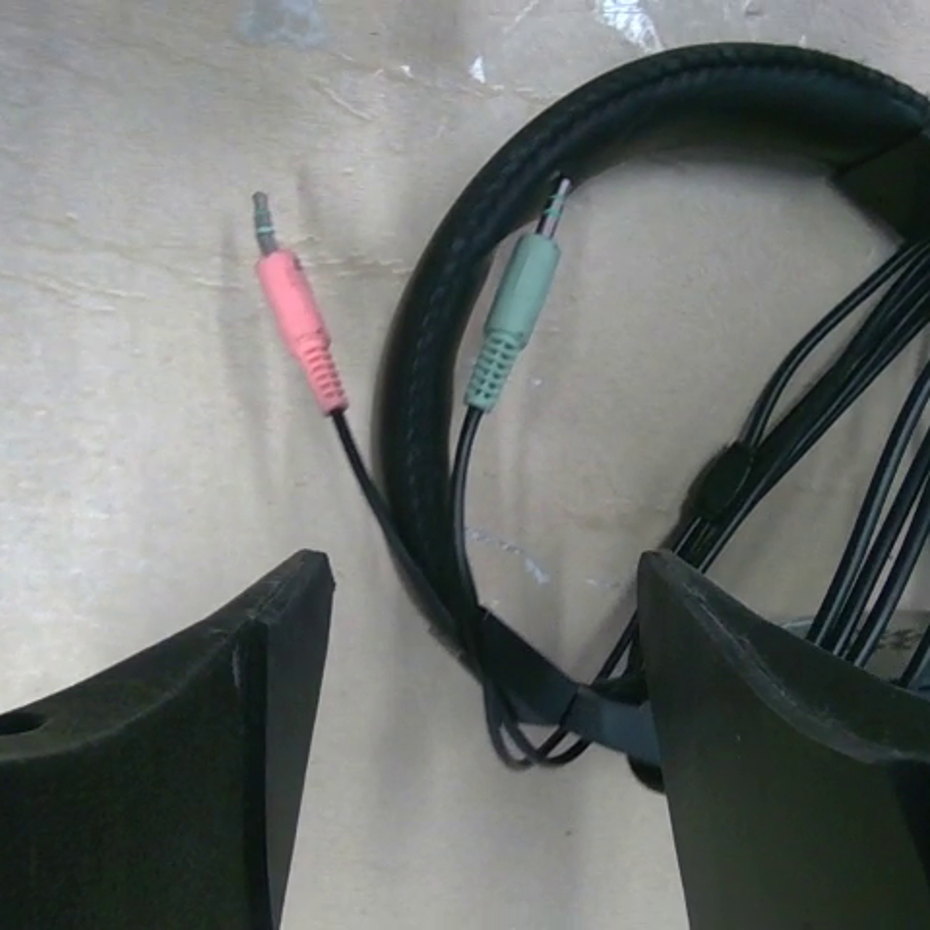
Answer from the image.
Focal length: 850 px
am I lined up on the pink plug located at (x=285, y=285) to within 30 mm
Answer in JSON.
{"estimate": false}
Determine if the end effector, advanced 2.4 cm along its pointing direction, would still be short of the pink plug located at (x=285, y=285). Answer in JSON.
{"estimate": true}
